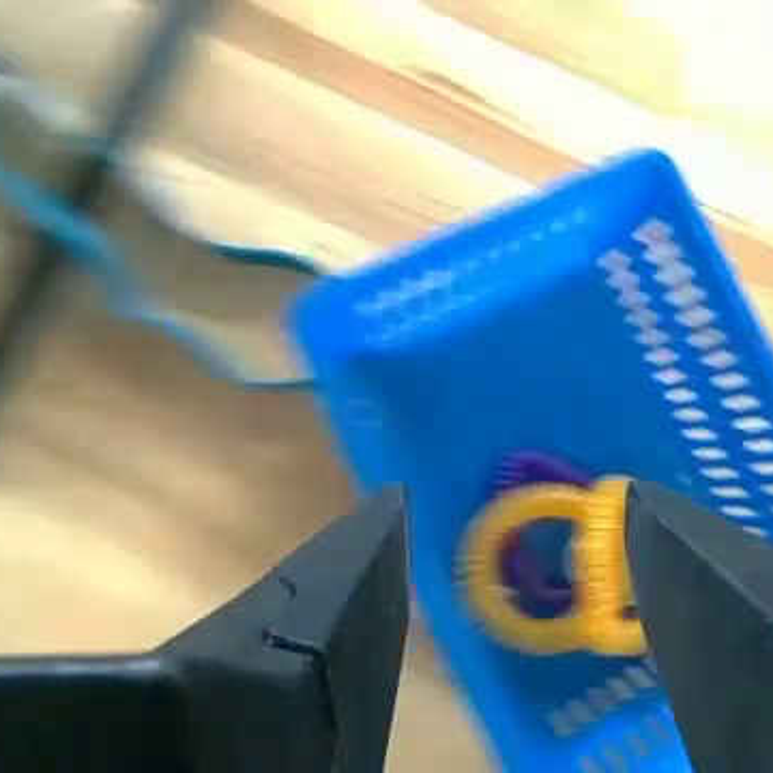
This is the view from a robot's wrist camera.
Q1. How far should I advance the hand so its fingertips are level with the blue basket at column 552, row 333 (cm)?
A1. 13.1 cm.

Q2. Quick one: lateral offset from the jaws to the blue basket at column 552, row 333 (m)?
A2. 0.019 m to the right.

